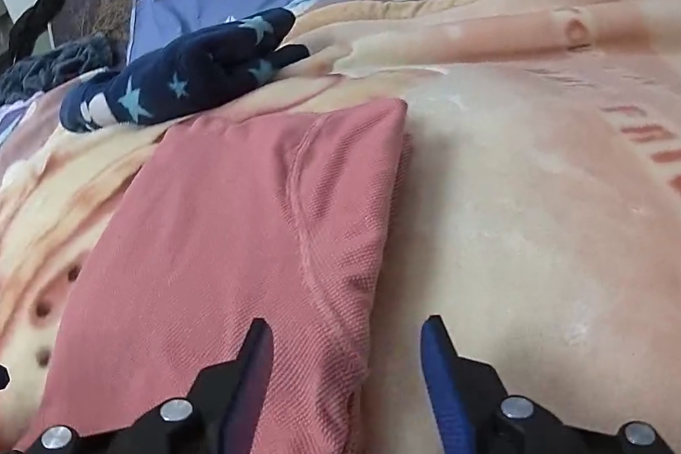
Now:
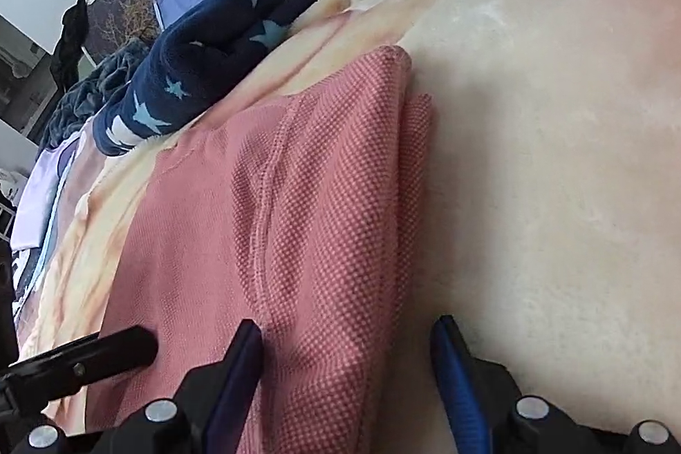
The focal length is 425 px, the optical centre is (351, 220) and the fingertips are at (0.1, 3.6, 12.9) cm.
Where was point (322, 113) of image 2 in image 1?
[349, 129]
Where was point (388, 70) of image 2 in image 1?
[395, 112]
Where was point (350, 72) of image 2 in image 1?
[374, 106]
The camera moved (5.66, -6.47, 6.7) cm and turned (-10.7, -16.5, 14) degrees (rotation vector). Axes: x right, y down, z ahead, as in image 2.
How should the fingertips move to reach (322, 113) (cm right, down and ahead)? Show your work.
Match in image 1: (349, 129)
Lens distortion: small
Corrected for the turn = (349, 129) rotated by (10.7, 16.5, -14) degrees = (442, 25)
Parallax in x = 442 - 322 = 120 px
Pixels from centre = 442 - 351 = 91 px
Depth = (focal length * move right - pixels from centre * move ahead) / parallax = (425 * 5.66 - 91 * 6.7) / 120 = (2405.5 - 609.7) / 120 = 1795.8 / 120 = 15.0 cm
Right of the camera = (x - centre x) * depth / focal length = (322 - 351) * 15.0 / 425 = -1.0 cm
Down from the camera = (y - centre y) * depth / focal length = (113 - 220) * 15.0 / 425 = -3.8 cm
Offset = (right, down, depth) - fingertips = (-1.0, -3.8, 15.0) - (0.1, 3.6, 12.9) = (-1.1, -7.4, 2.1) cm
If I closed now, would that point be between the fingertips? no
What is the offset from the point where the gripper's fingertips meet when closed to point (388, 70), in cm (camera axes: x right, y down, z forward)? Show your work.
Match in image 1: (395, 112)
Lens distortion: small
Corrected for the turn = (395, 112) rotated by (10.7, 16.5, -14) degrees = (490, -14)
Parallax in x = 490 - 388 = 102 px
Pixels from centre = 490 - 351 = 139 px
Depth = (focal length * move right - pixels from centre * move ahead) / parallax = (425 * 5.66 - 139 * 6.7) / 102 = (2405.5 - 931.3) / 102 = 1474.2 / 102 = 14.5 cm
Right of the camera: about 1.3 cm
Down from the camera: about -5.4 cm
Offset = (right, down, depth) - fingertips = (1.3, -5.4, 14.5) - (0.1, 3.6, 12.9) = (1.2, -9.0, 1.6) cm
If I closed now, would that point be between the fingertips? no
